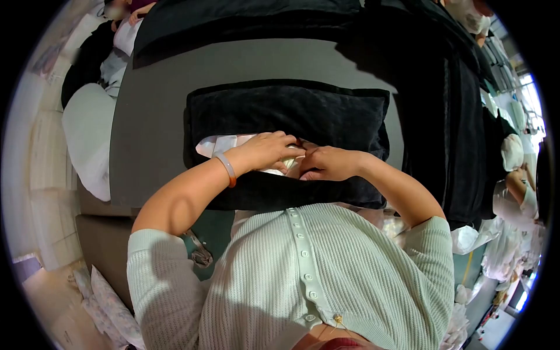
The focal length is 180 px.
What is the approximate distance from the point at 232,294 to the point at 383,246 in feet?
0.718

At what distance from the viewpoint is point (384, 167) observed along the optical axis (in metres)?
0.259

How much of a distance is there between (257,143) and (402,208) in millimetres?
302

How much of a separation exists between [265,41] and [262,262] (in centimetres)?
66.0

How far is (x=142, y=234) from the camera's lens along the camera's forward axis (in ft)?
0.567

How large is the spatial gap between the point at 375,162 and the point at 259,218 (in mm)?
253

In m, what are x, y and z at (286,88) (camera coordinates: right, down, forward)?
(0.020, -0.215, 0.372)

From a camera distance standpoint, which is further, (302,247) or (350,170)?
(350,170)

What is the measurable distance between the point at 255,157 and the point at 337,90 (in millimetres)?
290

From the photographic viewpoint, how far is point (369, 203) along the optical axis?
442 mm

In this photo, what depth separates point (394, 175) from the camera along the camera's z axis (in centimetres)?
25.3

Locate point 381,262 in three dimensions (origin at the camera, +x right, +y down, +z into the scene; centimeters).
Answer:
(14.3, 10.9, 19.9)

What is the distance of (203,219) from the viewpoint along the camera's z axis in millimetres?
1372

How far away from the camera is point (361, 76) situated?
1.583ft

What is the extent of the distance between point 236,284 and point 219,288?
2.4 centimetres

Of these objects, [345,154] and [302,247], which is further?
[345,154]

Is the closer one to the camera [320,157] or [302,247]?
[302,247]

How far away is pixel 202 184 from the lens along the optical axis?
0.253m

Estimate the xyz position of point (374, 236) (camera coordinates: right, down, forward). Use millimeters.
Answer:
(152, 84, 243)

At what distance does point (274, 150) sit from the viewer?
34.7 centimetres

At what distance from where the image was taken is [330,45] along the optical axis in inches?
18.71
